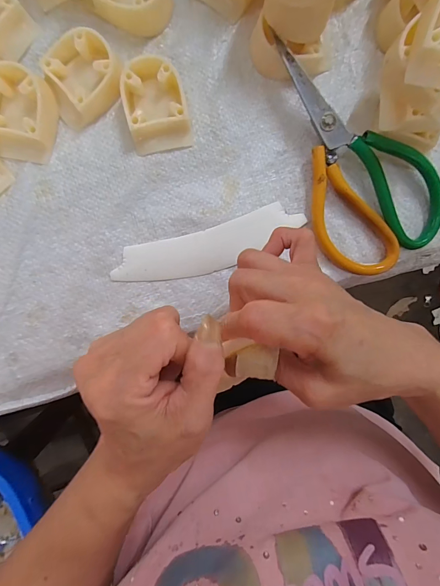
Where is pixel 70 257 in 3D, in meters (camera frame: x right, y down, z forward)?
(-0.117, -0.028, 0.261)

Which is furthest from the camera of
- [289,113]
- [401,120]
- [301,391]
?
[289,113]

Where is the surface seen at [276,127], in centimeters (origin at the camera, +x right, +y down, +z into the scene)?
(4.6, -13.3, 26.8)

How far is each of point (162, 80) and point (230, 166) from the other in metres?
0.078

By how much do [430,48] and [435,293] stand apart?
97.4cm

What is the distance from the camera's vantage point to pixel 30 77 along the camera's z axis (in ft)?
0.770

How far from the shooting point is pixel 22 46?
260mm

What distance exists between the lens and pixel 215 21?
264 millimetres

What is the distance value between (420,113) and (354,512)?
0.273 metres

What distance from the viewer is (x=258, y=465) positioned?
235mm

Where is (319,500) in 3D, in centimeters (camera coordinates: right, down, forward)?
(6.6, 13.9, 21.5)

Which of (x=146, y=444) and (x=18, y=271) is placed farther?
(x=18, y=271)

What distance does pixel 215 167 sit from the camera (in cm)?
26.6

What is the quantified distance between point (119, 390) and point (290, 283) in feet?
0.333

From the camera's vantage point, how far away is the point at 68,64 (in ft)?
0.833

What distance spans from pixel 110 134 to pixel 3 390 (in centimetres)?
21.8

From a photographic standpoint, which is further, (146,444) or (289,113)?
(289,113)

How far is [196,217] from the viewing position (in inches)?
10.32

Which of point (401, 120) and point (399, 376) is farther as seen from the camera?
point (401, 120)

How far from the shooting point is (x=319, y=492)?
0.719 feet

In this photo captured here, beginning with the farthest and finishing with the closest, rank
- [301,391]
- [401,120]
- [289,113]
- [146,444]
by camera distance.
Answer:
[289,113], [401,120], [301,391], [146,444]

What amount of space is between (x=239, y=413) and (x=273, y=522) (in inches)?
3.81

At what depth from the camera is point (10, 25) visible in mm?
251
